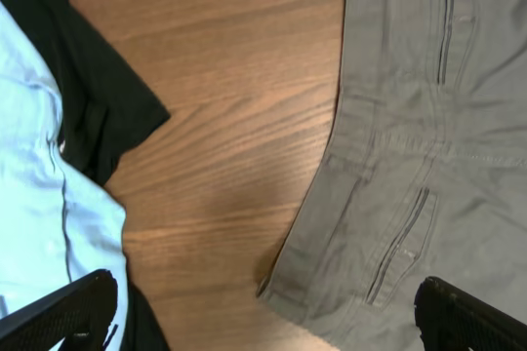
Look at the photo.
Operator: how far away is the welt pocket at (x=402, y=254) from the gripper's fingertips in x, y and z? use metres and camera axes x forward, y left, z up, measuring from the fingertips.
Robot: (0.228, -0.138, -0.047)
